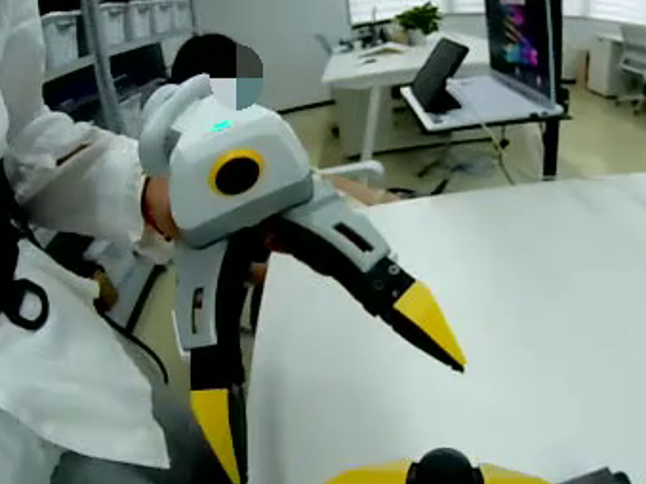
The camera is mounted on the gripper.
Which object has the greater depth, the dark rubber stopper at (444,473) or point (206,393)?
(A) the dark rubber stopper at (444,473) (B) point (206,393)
(B)
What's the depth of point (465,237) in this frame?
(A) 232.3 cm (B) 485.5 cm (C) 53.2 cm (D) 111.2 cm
(C)
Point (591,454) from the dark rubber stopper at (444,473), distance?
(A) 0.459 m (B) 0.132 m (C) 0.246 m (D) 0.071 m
(C)
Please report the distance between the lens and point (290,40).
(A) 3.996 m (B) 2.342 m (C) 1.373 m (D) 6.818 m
(A)
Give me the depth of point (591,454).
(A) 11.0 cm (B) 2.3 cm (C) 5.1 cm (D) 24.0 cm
(D)
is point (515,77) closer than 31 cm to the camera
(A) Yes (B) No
(B)
